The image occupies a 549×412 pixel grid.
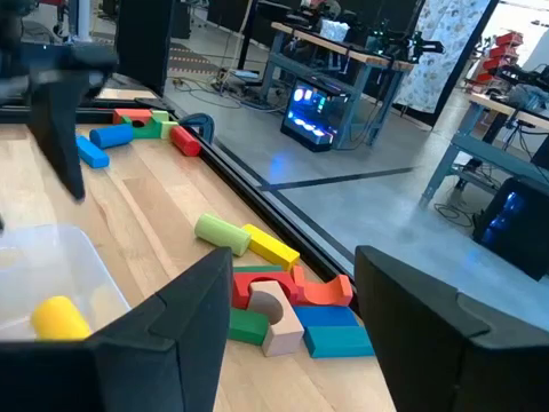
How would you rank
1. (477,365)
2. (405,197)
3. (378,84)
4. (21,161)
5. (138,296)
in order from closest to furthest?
(477,365) < (138,296) < (21,161) < (405,197) < (378,84)

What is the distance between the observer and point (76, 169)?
23.1cm

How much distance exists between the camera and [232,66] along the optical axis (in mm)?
4811

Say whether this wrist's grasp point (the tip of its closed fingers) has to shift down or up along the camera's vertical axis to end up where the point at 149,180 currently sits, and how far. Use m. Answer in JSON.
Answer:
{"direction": "up", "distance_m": 0.055}

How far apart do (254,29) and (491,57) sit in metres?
2.735

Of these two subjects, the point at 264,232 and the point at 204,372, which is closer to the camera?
the point at 204,372

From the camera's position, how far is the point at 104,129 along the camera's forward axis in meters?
0.553

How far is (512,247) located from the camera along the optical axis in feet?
8.597

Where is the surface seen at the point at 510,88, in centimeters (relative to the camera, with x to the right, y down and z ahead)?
(164.5, -81.8, 268.4)

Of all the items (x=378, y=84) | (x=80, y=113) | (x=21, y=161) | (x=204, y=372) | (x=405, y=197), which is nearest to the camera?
(x=204, y=372)

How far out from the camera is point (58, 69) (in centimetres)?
23.9

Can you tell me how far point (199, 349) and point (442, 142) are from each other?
17.551 feet

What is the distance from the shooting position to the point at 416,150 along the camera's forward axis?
4.328m

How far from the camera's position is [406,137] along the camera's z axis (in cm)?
470.3

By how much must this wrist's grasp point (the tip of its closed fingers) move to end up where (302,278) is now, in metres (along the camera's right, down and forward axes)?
(0.023, 0.054, 0.269)

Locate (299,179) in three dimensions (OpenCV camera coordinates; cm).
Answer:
(18.5, -20.6, 289.8)

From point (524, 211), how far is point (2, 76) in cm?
295.7

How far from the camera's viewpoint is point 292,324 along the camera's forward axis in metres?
0.323

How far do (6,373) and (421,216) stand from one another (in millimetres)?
3050

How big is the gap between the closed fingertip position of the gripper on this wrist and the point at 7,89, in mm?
217

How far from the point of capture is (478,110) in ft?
9.087

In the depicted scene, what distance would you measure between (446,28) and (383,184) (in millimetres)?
2203

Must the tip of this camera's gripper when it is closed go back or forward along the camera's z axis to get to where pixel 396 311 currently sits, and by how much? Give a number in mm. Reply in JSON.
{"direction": "back", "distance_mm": 26}

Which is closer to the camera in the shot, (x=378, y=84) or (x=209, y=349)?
(x=209, y=349)

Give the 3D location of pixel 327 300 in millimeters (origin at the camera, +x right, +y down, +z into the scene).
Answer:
(54, 96, 386)

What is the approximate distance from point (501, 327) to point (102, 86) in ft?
0.945

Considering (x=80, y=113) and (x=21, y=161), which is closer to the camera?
(x=21, y=161)
